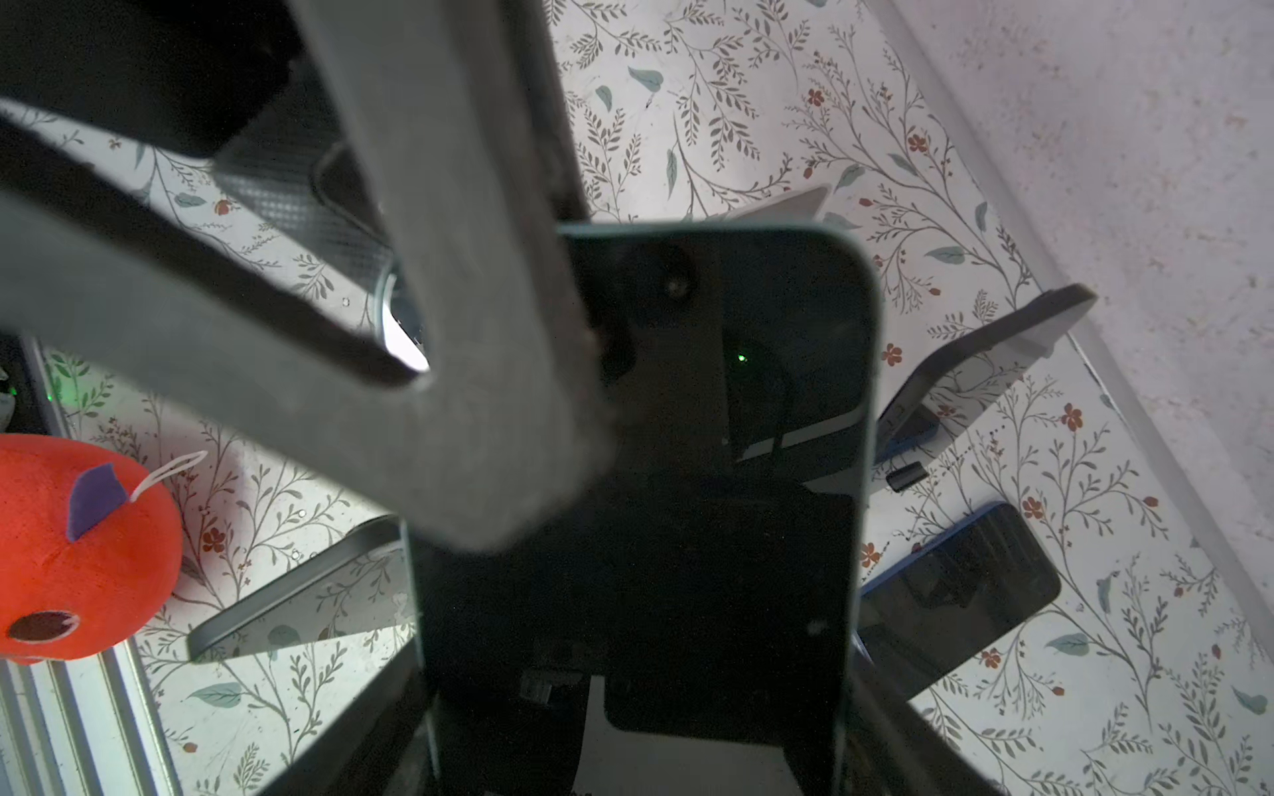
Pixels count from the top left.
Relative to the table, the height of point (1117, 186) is 3.9 cm.
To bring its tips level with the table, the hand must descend 23.0 cm.
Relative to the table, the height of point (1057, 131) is 2.8 cm.
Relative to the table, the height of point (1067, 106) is 4.1 cm.
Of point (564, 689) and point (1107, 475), point (1107, 475) is lower.
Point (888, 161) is 0.0 cm above the table.
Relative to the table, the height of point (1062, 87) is 4.5 cm.
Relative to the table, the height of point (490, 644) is 25.1 cm.
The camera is 33.1 cm above the table.
